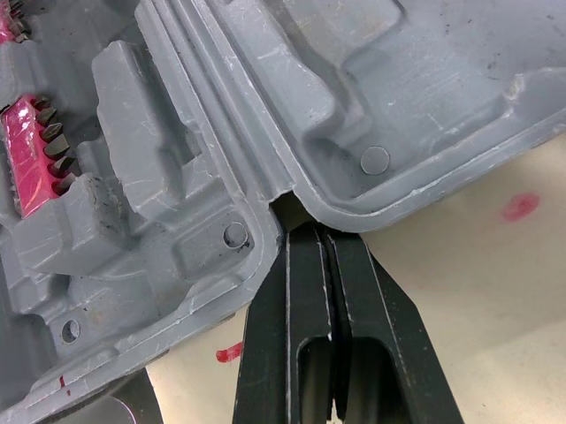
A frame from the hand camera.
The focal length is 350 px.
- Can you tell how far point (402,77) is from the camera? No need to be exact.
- About 9 centimetres.
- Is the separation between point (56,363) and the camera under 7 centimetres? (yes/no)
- No.
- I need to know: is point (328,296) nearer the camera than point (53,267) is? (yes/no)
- Yes.
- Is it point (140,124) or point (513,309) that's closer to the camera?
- Point (513,309).
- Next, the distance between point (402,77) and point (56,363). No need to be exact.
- About 14 centimetres.
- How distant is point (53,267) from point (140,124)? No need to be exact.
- About 6 centimetres.
